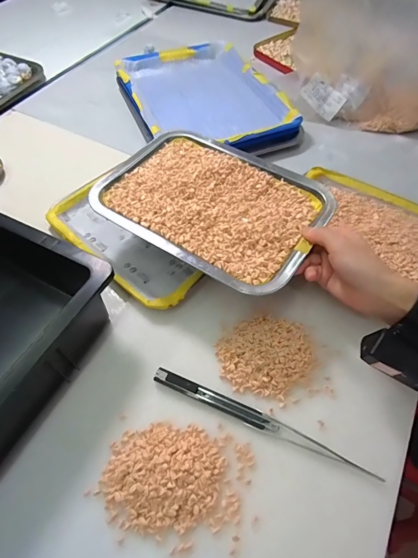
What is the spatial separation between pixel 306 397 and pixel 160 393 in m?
0.152

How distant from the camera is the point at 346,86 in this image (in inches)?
23.46

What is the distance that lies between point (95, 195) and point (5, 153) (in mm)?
308

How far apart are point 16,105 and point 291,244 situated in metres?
0.627

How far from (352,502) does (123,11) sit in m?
1.119

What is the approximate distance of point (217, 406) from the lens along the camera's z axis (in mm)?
348

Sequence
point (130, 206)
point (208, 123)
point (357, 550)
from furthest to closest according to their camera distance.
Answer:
point (208, 123), point (130, 206), point (357, 550)

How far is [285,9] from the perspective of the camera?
87.6 centimetres

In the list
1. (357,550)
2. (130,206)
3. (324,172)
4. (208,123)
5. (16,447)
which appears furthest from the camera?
(208,123)

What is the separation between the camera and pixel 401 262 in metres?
0.442

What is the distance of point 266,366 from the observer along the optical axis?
35.9 cm

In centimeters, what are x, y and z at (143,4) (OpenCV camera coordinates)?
(-17.2, -72.1, 89.2)

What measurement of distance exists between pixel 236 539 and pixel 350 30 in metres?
0.727

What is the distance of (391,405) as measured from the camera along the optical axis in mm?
349

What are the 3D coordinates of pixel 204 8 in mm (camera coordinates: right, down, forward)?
(-11, -679, 853)

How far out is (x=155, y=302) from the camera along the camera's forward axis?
0.394 metres

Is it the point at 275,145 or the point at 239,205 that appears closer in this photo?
the point at 239,205

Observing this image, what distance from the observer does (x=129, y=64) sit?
67.5 centimetres

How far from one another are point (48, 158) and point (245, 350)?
1.585ft

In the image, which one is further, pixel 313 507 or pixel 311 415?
pixel 311 415

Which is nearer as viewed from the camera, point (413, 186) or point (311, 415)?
point (311, 415)

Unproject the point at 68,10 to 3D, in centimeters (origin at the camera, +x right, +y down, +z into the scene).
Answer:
(-36.7, -70.4, 89.0)

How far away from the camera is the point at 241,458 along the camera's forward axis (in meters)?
0.323
